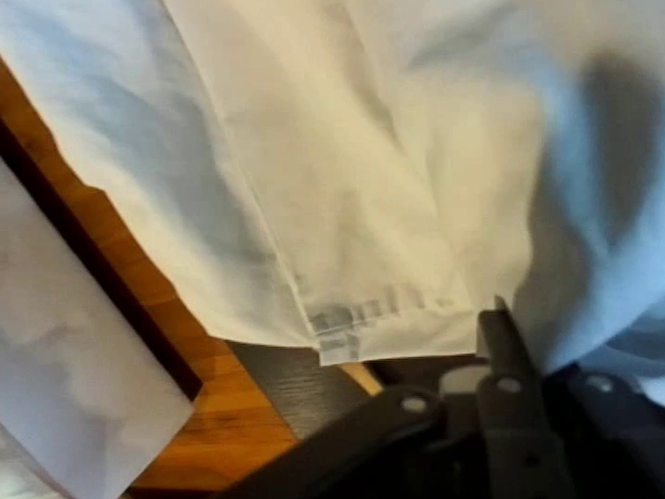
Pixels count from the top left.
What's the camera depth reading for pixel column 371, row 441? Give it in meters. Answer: 0.11 m
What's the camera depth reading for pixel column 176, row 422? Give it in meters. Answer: 1.92 m
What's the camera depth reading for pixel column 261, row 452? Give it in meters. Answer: 2.12 m
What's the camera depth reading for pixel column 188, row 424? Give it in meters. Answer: 2.23 m
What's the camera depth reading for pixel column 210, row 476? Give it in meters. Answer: 2.38 m
